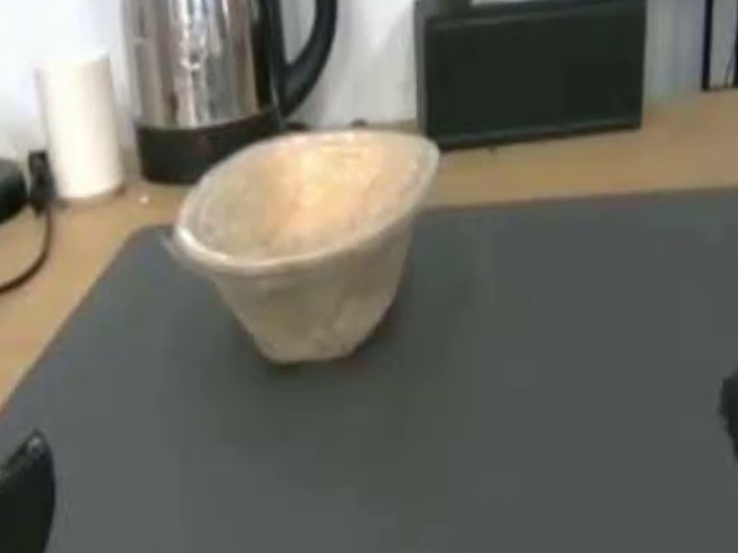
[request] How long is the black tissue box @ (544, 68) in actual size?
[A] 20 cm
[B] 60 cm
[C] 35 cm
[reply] [A] 20 cm
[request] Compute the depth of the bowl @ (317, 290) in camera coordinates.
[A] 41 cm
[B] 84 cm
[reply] [A] 41 cm
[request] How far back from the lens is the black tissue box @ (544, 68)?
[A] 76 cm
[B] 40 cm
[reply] [A] 76 cm
